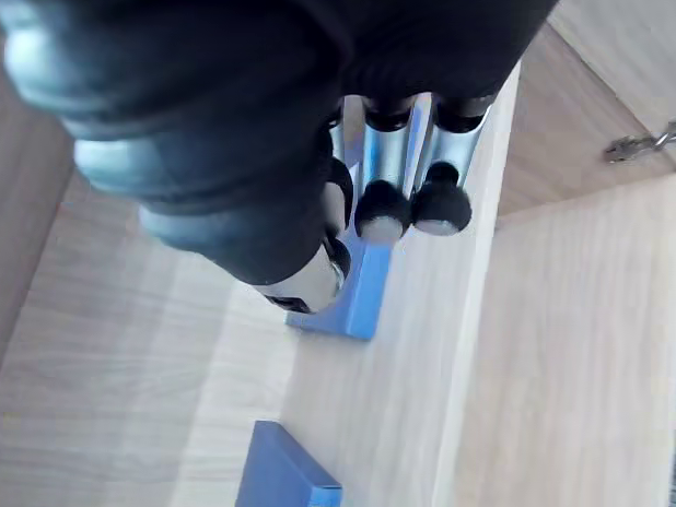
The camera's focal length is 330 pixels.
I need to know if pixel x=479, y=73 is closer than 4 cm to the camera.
nope
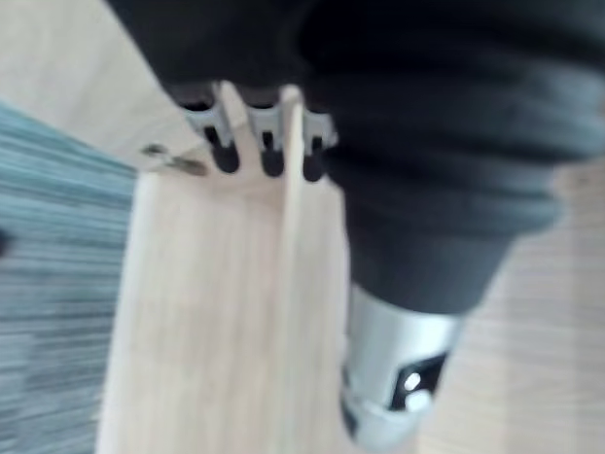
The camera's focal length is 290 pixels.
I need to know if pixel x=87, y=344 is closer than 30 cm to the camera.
nope
